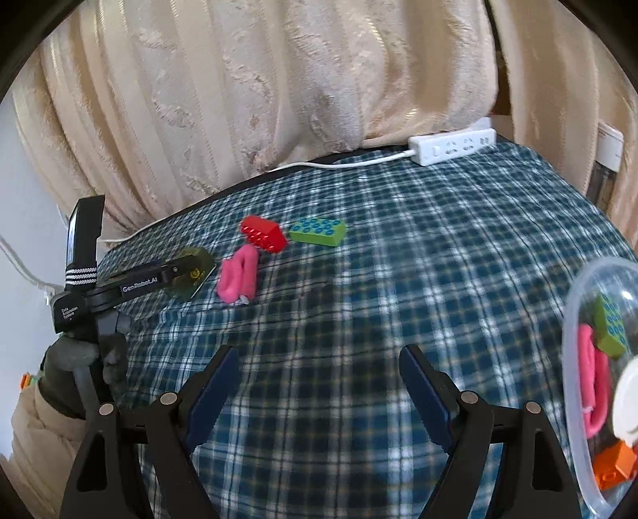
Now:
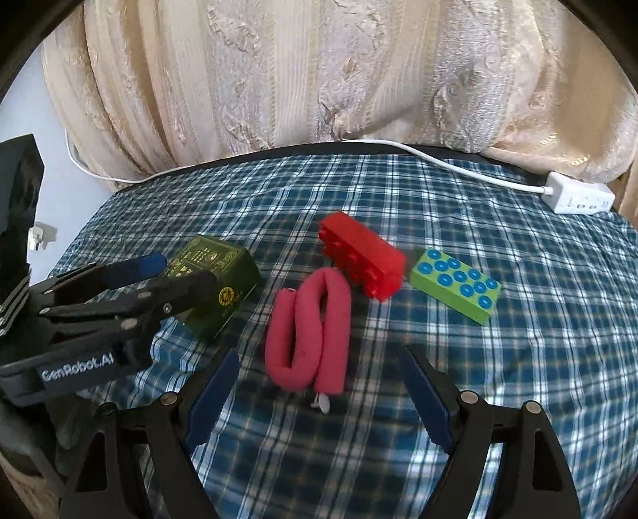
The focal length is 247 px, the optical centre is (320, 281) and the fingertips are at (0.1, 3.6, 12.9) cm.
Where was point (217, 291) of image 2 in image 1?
[190, 270]
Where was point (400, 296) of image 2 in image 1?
[288, 247]
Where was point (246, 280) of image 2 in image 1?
[207, 264]
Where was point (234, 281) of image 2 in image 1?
[201, 264]
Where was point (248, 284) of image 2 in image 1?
[208, 267]
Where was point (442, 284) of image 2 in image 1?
[305, 232]
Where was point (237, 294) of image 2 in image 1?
[201, 272]
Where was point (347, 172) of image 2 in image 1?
[266, 193]
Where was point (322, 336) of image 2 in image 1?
[243, 273]
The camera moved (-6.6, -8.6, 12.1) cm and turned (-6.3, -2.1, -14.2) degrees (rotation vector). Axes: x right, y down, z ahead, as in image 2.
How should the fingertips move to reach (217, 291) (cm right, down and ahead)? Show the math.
Match in image 1: (190, 270)
Lens distortion: too large to triangulate
Estimated depth ≈ 14.6 cm
Right of the camera ≈ -6.5 cm
Down from the camera ≈ 0.6 cm
From the fingertips = (right, down, depth) - fingertips = (-6.5, 0.6, 14.6) - (0.1, 3.6, 12.9) = (-6.6, -3.0, 1.7) cm
Between the fingers? no
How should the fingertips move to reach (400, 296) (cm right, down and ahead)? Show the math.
Match in image 1: (288, 247)
Lens distortion: small
Corrected for the turn = (288, 247) rotated by (6.3, 2.1, 14.2) degrees = (309, 213)
Disparity in x = 309 - 400 = -91 px
Pixels from centre = 309 - 320 = -11 px
Depth = (focal length × move right - pixels from centre × move ahead) / disparity = (247 × (-6.6) - (-11) × 12.1) / (-91) = (-1630.2 - (-133.1)) / (-91) = -1497.1 / (-91) = 16.5 cm
Right of the camera ≈ 5.6 cm
Down from the camera ≈ 1.0 cm
From the fingertips = (right, down, depth) - fingertips = (5.6, 1.0, 16.5) - (0.1, 3.6, 12.9) = (5.5, -2.6, 3.6) cm
Between the fingers? no
